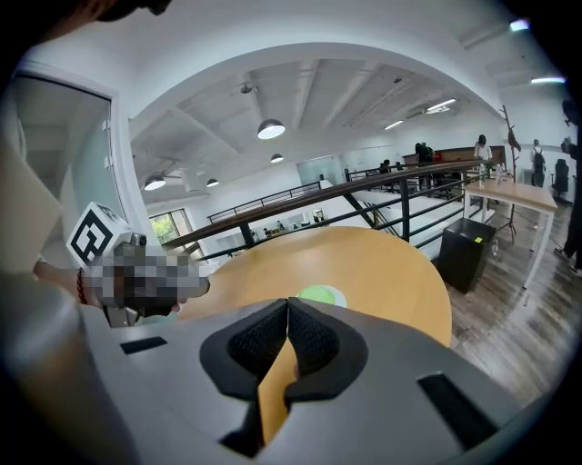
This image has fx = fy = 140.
closer: pixel x=238, y=154 or pixel x=376, y=199:
pixel x=376, y=199
pixel x=281, y=256 z distance from camera:
0.7 meters
pixel x=352, y=143 range from camera:
6.0 meters
